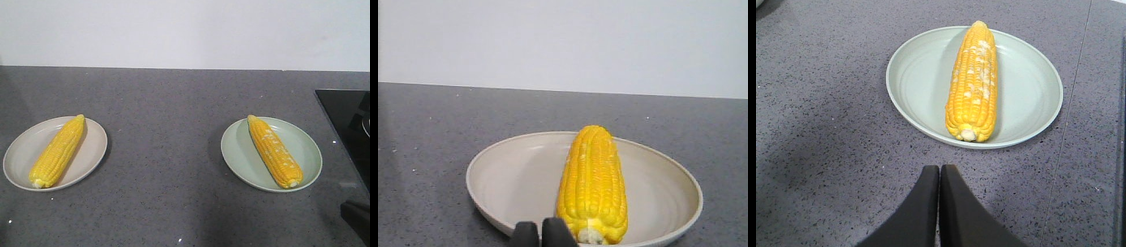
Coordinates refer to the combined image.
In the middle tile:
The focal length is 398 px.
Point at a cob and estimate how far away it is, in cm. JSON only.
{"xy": [594, 185], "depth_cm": 28.2}
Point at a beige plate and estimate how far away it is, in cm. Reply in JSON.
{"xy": [505, 178], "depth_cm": 36.2}
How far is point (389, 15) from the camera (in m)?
0.612
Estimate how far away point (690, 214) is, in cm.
29.8
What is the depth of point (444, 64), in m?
0.642
